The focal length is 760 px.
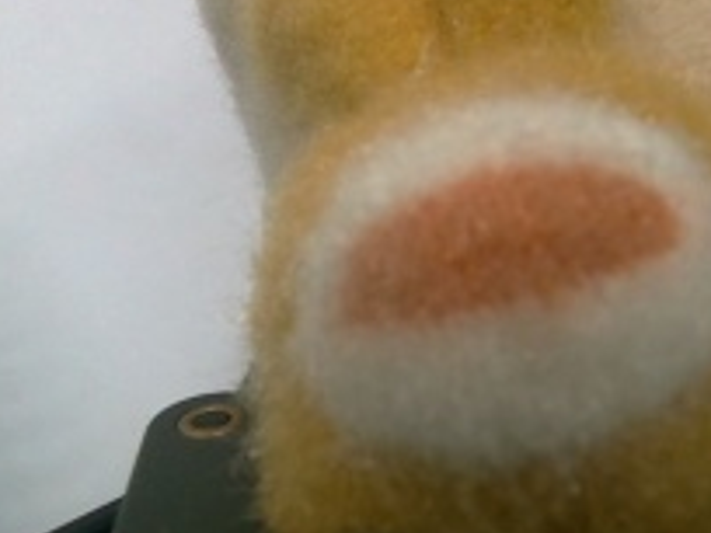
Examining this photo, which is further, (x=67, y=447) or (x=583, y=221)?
(x=67, y=447)

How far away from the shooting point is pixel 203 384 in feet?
0.749

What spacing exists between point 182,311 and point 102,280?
2.9cm

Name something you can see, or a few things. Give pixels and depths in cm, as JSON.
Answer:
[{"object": "plush toy", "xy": [559, 357], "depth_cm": 5.4}]

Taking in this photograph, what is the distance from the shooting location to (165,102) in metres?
0.277

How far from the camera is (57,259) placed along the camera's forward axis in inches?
10.10

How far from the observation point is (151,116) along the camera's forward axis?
276 millimetres

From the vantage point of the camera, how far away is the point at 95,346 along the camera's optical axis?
9.47 inches

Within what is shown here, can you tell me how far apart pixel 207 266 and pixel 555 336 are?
201 mm

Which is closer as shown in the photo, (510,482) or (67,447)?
(510,482)

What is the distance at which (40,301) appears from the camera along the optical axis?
0.823 feet

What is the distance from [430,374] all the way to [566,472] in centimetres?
1.3

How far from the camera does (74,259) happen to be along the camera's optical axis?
0.838ft

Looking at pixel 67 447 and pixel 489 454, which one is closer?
pixel 489 454

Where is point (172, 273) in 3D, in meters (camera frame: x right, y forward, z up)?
(-0.055, 0.247, -0.003)

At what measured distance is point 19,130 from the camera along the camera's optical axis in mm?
282

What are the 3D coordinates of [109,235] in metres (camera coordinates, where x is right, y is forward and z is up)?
(-0.077, 0.257, 0.009)

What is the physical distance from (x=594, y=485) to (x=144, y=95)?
25.5 centimetres
